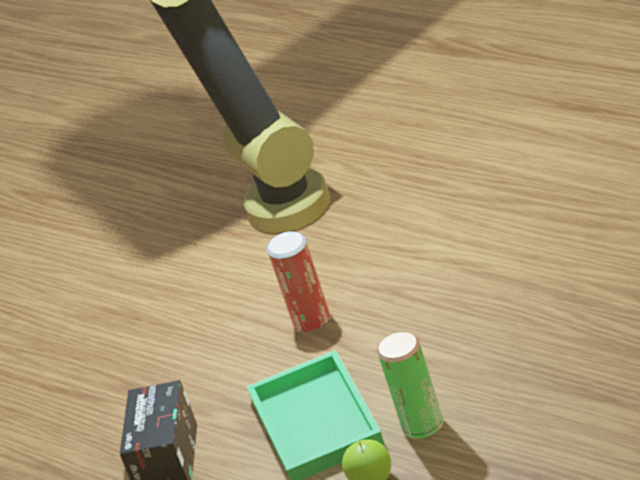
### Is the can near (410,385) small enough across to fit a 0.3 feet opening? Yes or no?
yes

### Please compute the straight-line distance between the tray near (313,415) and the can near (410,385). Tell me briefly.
Going straight from the tray near (313,415) to the can near (410,385) covers 0.6 feet.

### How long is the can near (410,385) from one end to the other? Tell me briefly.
The true length of the can near (410,385), not its pixel size, is 0.5 feet.

